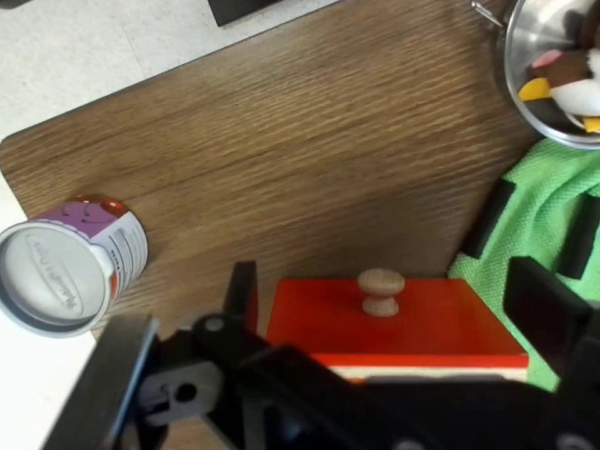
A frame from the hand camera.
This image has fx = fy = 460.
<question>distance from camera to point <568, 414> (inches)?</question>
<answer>2.9 inches</answer>
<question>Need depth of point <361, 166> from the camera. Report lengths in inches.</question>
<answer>10.7 inches</answer>
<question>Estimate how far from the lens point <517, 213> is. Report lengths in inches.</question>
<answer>10.2 inches</answer>
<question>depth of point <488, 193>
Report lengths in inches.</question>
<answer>10.6 inches</answer>
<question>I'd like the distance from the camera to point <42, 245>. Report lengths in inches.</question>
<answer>9.7 inches</answer>
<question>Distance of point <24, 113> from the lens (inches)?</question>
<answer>40.6 inches</answer>
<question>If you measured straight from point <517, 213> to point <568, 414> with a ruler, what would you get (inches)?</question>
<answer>8.1 inches</answer>
